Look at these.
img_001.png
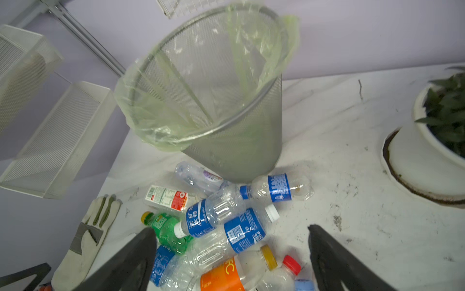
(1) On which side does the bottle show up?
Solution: Left.
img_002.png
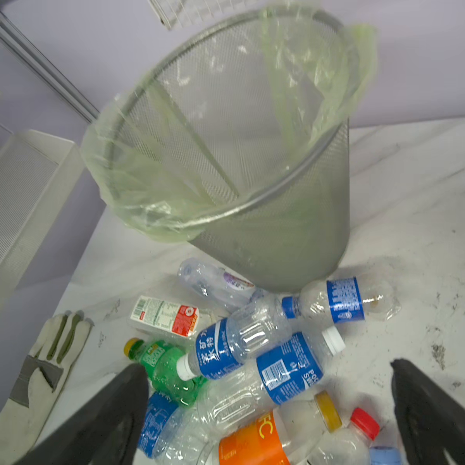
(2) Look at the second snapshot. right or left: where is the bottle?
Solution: Left.
